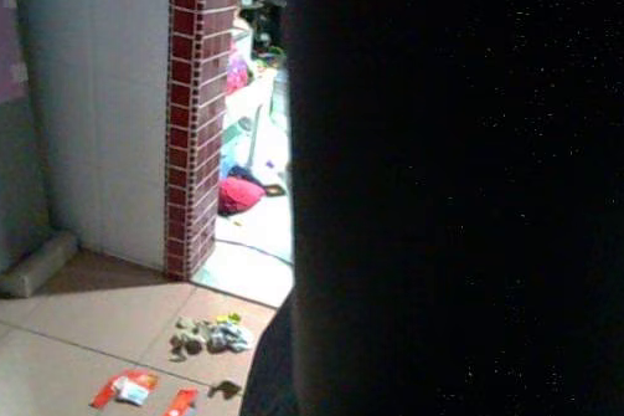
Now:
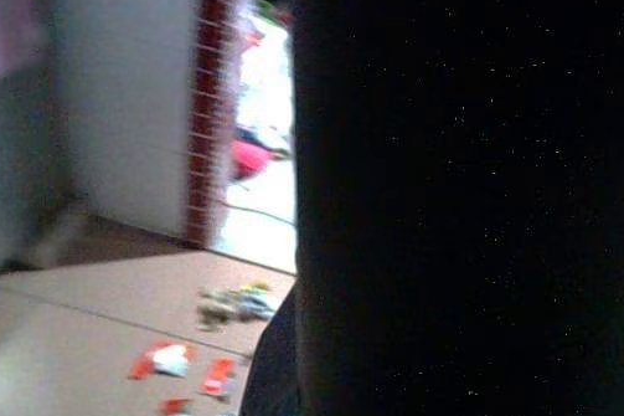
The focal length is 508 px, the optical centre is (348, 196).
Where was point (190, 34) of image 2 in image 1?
[165, 71]
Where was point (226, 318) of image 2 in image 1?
[197, 349]
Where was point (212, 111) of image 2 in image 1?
[191, 144]
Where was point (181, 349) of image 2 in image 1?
[147, 379]
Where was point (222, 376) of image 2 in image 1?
[184, 407]
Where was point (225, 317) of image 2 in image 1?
[196, 347]
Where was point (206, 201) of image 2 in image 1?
[187, 233]
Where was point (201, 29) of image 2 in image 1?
[176, 66]
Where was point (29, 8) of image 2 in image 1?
[9, 48]
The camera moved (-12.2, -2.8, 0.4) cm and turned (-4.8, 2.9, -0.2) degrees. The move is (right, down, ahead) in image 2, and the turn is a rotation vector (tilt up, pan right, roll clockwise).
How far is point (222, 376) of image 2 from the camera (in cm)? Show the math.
Same point in image 1: (184, 407)
Lens distortion: small
With the camera's turn undone = (184, 407) rotated by (4.8, -2.9, 0.2) degrees = (160, 361)
Shift in x = 160 - 222 = -62 px
Pixels from centre = 160 - 348 = -188 px
Depth = (focal length * move right - pixels from centre * move ahead) / shift = (508 * (-12.2) - (-188) * 0.4) / (-62) = (-6197.6 - (-75.2)) / (-62) = -6122.4 / (-62) = 98.7 cm
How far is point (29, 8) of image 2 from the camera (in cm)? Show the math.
Same point in image 1: (9, 48)
Lens distortion: small
With the camera's turn undone = (9, 48) rotated by (4.8, -2.9, 0.2) degrees = (-40, -7)
Shift in x = -40 - 29 = -69 px
Pixels from centre = -40 - 348 = -388 px
Depth = (focal length * move right - pixels from centre * move ahead) / shift = (508 * (-12.2) - (-388) * 0.4) / (-69) = (-6197.6 - (-155.2)) / (-69) = -6042.4 / (-69) = 87.6 cm
